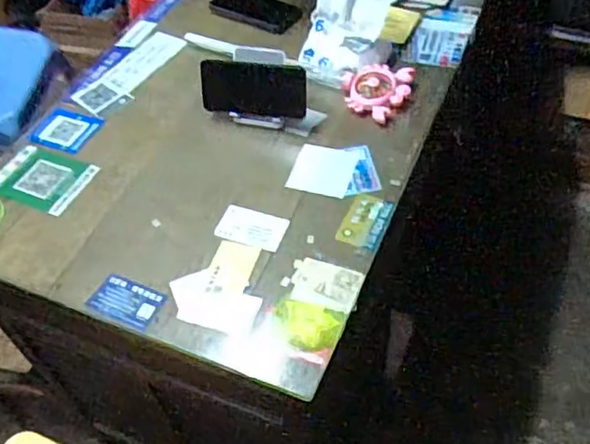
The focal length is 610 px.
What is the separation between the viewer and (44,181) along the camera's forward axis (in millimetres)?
928

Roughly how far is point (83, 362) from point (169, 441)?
0.264 meters

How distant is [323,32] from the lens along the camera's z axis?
3.403 ft

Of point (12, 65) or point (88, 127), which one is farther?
point (12, 65)

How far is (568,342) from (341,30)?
98.7 cm

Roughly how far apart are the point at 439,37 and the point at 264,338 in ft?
2.199

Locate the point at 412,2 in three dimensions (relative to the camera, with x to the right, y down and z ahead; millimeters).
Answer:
(227, -423, 1180)

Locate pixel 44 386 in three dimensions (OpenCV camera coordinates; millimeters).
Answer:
(-565, 370, 1376)

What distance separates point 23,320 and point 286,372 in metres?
0.848

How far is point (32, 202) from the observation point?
2.961 ft

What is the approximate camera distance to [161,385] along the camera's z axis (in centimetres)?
138.4

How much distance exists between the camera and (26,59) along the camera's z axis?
140.1 cm

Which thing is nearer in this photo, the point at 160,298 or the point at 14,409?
the point at 160,298

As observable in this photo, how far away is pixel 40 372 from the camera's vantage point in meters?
1.355

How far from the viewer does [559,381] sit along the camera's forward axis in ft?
4.709

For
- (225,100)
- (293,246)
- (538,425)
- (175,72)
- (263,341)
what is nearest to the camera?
(263,341)

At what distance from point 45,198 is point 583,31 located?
151.0 cm

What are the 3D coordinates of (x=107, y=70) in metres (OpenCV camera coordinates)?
(-0.347, -0.279, 1.130)

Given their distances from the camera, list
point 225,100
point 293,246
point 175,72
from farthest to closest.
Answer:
point 175,72, point 225,100, point 293,246

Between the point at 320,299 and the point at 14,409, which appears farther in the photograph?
the point at 14,409

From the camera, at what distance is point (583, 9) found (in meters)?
1.690

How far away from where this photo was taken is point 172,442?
138.2 centimetres

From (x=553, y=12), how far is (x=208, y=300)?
4.792 ft
